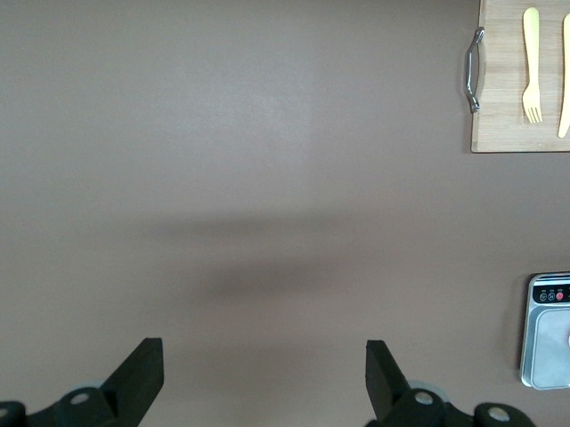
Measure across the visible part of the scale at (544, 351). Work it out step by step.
Actual size ≈ 19.9 cm
Edge pixels: (545, 274), (545, 390)
Size in pixels = 390 − 274 = 116 px
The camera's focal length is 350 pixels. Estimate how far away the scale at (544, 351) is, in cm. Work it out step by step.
Distance = focal length × actual size ÷ size in pixels = 350 × 19.9 ÷ 116 = 60.0 cm
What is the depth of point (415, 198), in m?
0.530
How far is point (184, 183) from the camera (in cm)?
49.2
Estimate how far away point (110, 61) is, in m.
0.455
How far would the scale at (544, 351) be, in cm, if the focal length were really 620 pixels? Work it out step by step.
Distance = focal length × actual size ÷ size in pixels = 620 × 19.9 ÷ 116 = 106.4 cm
